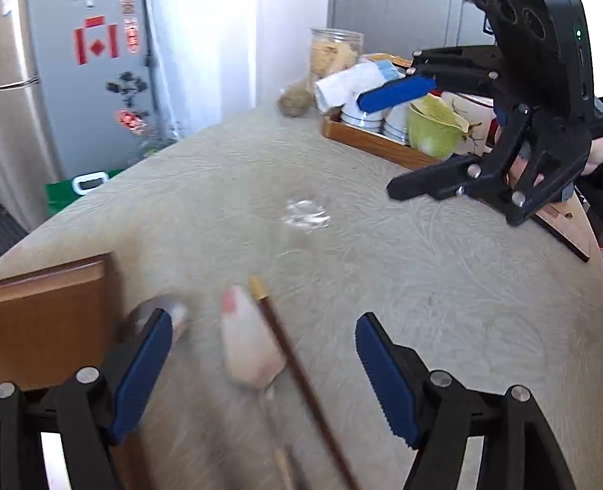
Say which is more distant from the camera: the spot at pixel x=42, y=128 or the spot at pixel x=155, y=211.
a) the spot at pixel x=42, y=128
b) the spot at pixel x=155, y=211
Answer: a
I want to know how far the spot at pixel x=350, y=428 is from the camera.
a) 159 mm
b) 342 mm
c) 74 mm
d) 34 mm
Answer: a
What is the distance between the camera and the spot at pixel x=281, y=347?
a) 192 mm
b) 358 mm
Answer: a
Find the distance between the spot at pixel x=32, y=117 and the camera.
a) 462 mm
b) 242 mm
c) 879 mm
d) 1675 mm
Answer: a
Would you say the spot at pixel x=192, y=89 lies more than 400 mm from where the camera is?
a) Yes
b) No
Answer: a
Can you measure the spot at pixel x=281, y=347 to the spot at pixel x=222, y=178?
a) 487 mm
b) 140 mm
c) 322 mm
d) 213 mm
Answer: d
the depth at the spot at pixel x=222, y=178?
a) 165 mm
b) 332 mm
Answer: b
